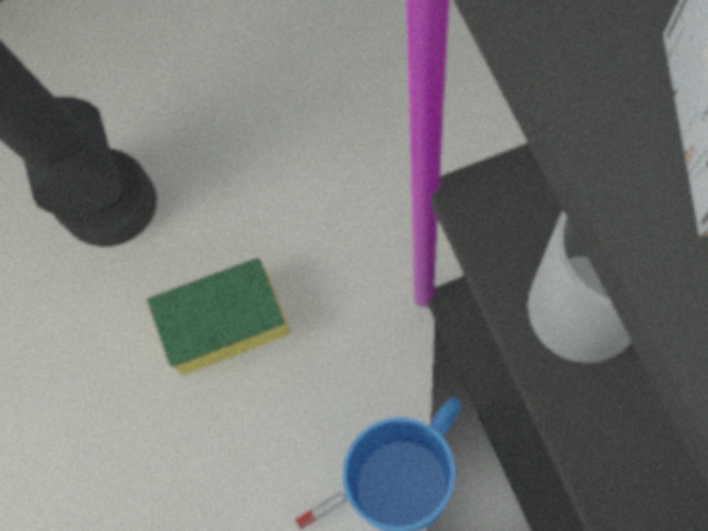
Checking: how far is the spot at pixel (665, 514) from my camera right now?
0.417 metres
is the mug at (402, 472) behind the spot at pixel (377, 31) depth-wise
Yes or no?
No
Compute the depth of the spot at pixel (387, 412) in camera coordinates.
0.684 metres
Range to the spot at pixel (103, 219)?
0.732 metres
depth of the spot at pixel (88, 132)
0.673 metres
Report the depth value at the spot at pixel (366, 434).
0.575 metres
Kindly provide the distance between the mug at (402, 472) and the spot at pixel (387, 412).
0.055 metres
